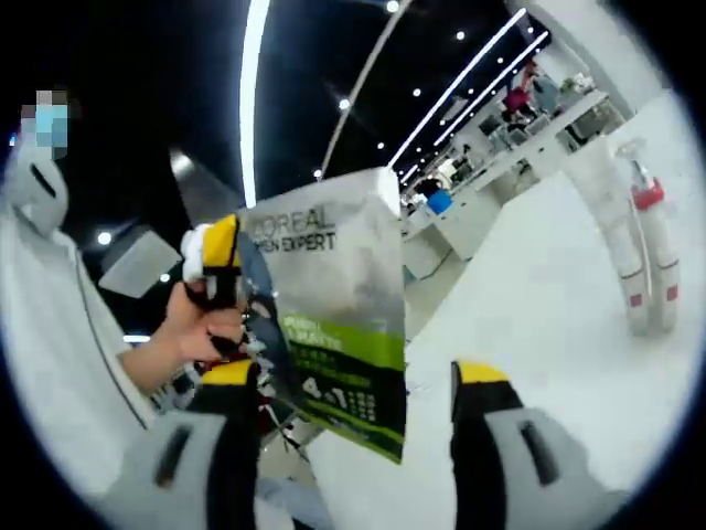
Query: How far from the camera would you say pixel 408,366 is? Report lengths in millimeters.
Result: 449
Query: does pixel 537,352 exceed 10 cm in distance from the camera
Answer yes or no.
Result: yes
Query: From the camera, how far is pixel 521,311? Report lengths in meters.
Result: 0.303
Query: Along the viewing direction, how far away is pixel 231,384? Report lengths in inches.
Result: 3.0
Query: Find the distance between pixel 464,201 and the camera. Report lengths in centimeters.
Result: 246.4
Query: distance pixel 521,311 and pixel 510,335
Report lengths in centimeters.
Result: 5.1
